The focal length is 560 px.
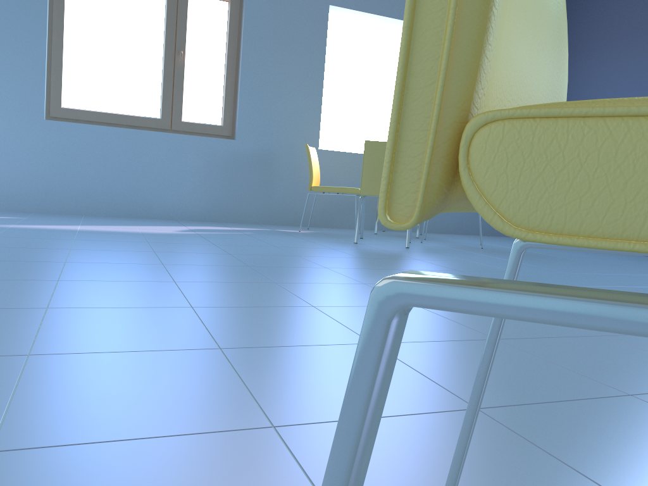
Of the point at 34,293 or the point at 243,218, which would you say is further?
the point at 243,218

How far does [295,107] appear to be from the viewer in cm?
496

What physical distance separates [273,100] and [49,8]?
1.84m

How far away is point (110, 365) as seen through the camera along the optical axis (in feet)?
3.30

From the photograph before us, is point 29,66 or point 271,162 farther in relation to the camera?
point 271,162

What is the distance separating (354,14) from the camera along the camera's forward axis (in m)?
5.19

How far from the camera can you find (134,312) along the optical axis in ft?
4.64

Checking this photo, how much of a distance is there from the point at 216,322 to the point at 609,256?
12.9 feet

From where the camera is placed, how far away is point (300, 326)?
1395 millimetres

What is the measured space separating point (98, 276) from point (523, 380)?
139 centimetres

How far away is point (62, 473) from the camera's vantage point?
636 mm

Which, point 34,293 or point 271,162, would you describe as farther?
point 271,162

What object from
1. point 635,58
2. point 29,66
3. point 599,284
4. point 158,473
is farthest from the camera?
point 635,58

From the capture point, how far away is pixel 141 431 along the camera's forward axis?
2.48 ft

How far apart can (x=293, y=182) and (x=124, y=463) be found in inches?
175

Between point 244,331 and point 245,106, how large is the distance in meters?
3.78

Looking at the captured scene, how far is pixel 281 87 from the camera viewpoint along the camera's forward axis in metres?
4.90

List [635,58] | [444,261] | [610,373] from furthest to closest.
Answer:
[635,58] > [444,261] > [610,373]

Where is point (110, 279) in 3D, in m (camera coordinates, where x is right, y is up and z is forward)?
(-0.70, -0.12, 1.83)

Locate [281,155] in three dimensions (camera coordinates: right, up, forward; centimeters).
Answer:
(-37, 77, 497)

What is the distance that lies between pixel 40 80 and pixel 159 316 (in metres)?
3.59

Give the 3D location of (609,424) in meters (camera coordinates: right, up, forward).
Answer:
(0.46, -0.29, 0.91)

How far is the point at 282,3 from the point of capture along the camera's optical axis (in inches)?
189
